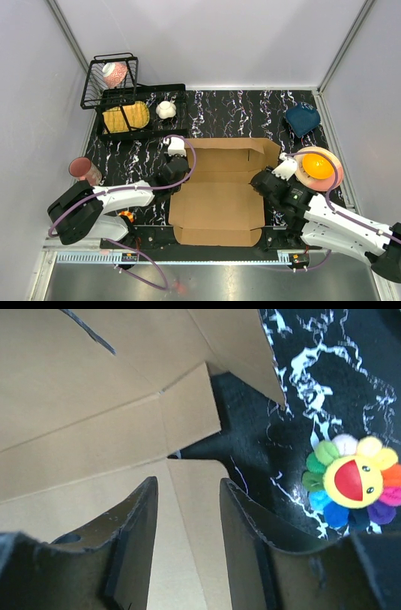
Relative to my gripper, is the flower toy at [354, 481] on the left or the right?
right

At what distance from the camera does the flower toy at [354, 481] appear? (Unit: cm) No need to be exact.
approx. 21 centimetres

